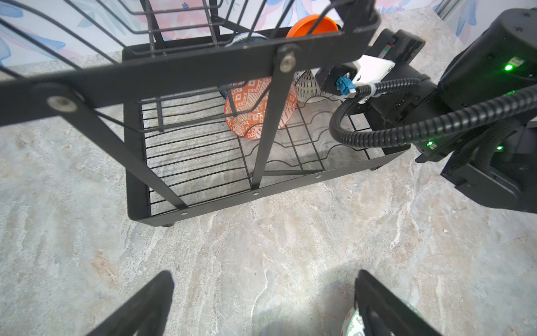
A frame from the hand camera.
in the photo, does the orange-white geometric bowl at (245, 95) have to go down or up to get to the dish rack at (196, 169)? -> Down.
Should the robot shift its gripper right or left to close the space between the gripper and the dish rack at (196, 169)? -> Left.
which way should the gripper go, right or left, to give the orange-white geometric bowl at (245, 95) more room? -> Right.
